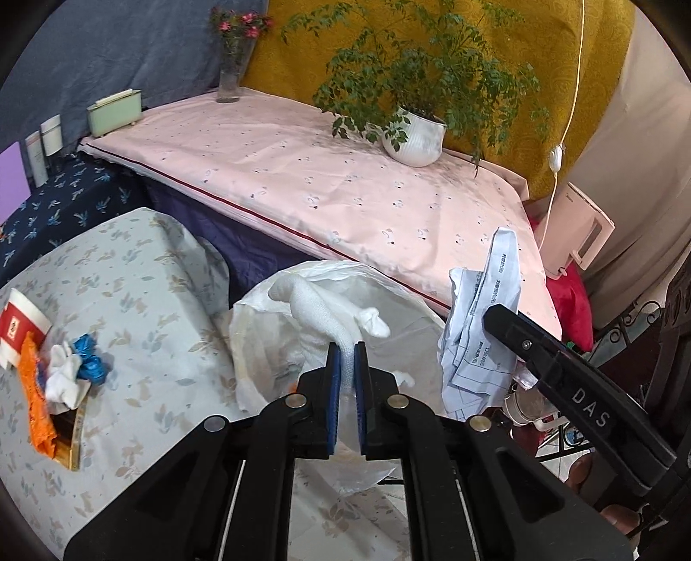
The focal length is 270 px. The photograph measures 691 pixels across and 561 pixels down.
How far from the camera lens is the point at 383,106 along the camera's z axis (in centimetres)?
57.6

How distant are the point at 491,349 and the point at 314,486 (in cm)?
18.5

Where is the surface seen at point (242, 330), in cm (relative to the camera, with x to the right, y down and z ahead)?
(-10.0, 4.9, 24.1)

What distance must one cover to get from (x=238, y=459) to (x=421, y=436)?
56mm

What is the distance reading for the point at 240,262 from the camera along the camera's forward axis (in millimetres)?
703

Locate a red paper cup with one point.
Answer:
(20, 322)

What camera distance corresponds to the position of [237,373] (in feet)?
0.68

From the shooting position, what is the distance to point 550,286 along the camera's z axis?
563 millimetres

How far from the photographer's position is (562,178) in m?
0.56

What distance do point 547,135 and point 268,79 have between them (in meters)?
1.02

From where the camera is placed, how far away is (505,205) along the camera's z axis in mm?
629

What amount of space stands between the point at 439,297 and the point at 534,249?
0.37m

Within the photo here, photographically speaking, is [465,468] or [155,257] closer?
[465,468]

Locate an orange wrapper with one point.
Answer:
[39, 406]

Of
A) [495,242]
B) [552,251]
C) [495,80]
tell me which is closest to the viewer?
[495,242]

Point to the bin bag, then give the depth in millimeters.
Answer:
[259, 345], 244 millimeters

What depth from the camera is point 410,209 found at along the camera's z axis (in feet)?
1.51

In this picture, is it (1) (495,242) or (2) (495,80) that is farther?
(2) (495,80)

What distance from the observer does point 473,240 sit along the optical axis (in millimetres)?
451

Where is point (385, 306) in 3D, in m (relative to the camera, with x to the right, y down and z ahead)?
(0.055, 0.036, 0.366)

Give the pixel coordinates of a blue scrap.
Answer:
(91, 360)
